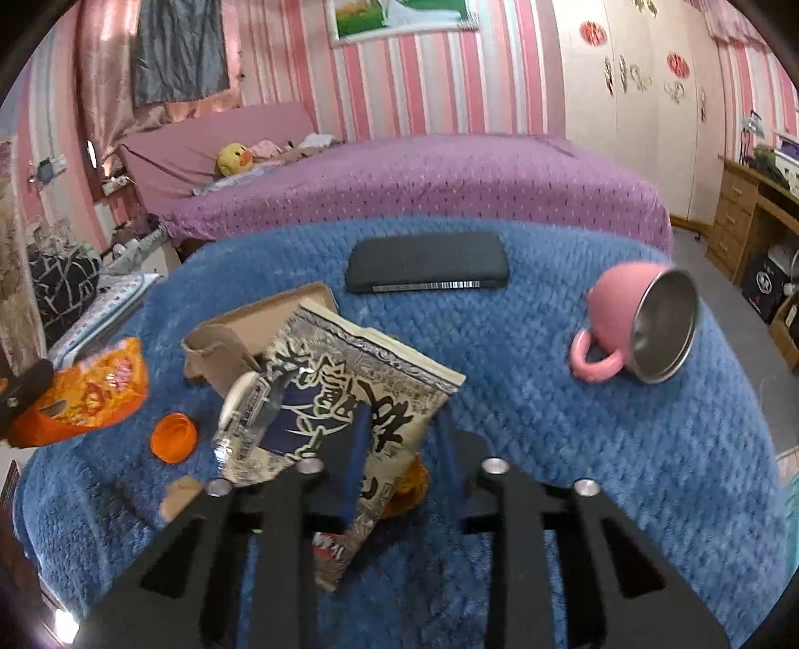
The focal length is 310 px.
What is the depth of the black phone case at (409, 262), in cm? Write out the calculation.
True size ≈ 15.2 cm
Endpoints: (348, 265), (507, 258)
Size in pixels = √((507 − 348)² + (265 − 258)²) = 159 px
Depth = focal length × true size ÷ size in pixels = 310 × 15.2 ÷ 159 = 29.6 cm
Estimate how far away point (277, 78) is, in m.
1.934
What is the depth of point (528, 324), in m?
0.223
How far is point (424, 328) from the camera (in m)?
0.235
